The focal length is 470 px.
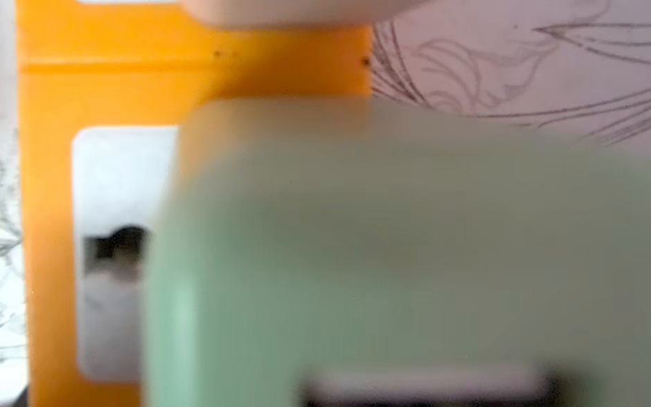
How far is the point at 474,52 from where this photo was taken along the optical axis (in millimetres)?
122

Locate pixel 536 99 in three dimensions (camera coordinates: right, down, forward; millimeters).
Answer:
(47, -24, 125)

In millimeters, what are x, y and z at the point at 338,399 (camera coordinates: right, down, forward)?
(0, 13, 39)

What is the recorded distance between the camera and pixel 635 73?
12.6cm

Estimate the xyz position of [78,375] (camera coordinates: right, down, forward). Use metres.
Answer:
(-0.032, 0.021, 0.059)

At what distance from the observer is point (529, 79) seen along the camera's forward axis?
0.124 metres

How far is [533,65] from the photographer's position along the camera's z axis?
124mm

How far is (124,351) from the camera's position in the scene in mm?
60

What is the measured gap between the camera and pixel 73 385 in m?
0.059

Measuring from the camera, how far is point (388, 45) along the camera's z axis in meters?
0.120

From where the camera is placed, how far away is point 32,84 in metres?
0.052

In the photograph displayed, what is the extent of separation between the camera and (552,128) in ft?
0.416
